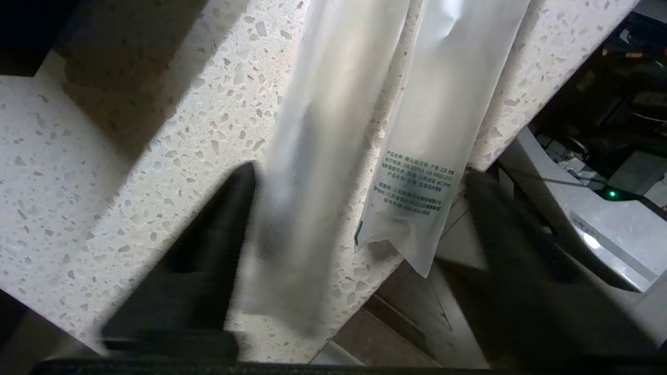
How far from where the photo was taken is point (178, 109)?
13.2 cm

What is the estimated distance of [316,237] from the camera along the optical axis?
14.0cm

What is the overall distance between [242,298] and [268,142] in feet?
0.225

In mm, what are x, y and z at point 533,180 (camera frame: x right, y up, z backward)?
(418, 24, -708)

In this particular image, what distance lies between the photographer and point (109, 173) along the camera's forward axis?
139mm

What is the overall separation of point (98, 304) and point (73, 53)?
4.21 inches

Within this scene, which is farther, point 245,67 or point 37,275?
point 37,275

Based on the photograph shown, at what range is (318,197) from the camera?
136mm

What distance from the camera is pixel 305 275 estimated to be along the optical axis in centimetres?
14.4

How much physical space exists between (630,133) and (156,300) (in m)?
0.918

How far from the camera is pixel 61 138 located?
137 millimetres

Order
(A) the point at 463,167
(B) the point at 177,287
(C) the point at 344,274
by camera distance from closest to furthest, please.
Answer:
(B) the point at 177,287
(A) the point at 463,167
(C) the point at 344,274

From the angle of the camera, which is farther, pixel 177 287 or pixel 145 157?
pixel 145 157

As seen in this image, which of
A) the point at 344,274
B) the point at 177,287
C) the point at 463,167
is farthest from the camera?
the point at 344,274

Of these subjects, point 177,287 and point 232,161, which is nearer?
point 177,287

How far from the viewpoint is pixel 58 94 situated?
5.26 inches

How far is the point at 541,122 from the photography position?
0.701 metres

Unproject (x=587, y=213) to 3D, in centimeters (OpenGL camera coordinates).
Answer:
(54.2, -4.5, -72.2)

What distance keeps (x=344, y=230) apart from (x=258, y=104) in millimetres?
59

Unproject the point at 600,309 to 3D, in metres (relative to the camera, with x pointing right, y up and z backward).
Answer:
(0.055, -0.024, -0.070)

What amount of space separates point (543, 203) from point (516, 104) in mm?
719

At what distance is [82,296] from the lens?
153mm

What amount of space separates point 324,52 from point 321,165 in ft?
0.136
